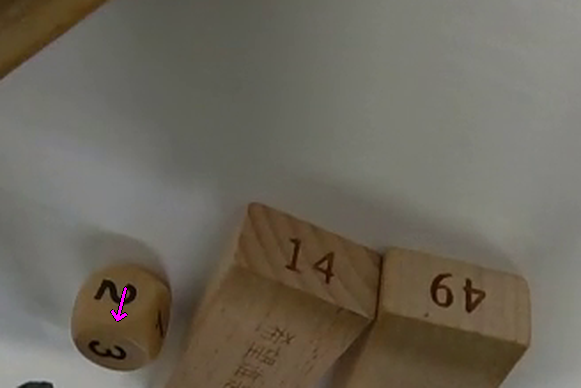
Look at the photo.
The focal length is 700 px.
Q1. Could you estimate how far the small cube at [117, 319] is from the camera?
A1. 0.128 m

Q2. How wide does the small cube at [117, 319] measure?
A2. 0.018 m

